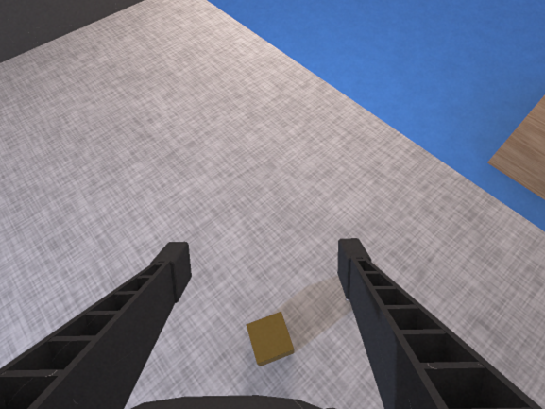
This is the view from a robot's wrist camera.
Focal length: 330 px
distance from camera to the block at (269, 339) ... 12.7 in.
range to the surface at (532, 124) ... 38.5 in.
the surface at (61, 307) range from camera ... 15.3 in.
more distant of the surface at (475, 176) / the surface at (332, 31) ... The surface at (332, 31).
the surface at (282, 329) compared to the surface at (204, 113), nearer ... The surface at (282, 329).
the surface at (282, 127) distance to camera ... 20.0 in.
